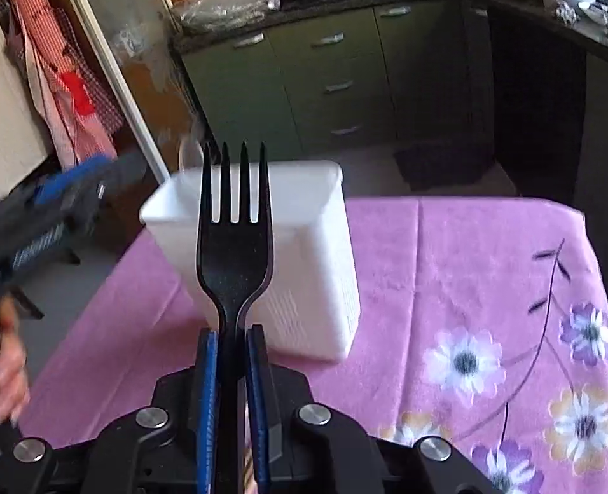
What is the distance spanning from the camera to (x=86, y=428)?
1.023ft

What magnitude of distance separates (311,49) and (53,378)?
158.3 cm

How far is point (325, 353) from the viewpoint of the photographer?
0.321 m

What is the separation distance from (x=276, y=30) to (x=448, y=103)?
86.2 centimetres

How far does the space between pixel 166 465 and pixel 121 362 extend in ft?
1.161

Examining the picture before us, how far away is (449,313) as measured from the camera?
33.9cm

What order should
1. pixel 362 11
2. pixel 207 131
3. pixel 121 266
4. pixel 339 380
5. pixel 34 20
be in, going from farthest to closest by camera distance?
pixel 207 131 → pixel 362 11 → pixel 34 20 → pixel 121 266 → pixel 339 380

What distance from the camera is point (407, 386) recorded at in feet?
0.972

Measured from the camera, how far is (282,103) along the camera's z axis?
1.726 meters

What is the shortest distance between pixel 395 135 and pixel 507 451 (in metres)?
1.765

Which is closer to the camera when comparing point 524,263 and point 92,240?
point 524,263

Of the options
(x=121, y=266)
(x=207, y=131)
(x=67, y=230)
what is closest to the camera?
(x=67, y=230)

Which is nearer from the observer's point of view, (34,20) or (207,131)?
(34,20)

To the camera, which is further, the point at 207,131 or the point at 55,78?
the point at 207,131

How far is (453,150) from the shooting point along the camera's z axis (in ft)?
5.858

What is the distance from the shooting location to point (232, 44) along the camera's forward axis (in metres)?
1.516

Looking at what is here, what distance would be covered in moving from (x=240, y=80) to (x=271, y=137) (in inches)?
12.80

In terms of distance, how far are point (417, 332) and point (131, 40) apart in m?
1.398

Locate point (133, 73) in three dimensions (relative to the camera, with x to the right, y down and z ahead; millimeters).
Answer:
(-572, -619, 1186)

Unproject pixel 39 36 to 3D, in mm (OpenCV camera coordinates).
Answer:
(-789, -676, 886)

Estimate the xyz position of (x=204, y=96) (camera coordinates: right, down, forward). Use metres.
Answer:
(-0.440, -0.703, 1.684)

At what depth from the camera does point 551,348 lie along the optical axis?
0.929ft

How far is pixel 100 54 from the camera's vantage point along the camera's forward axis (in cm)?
98.4
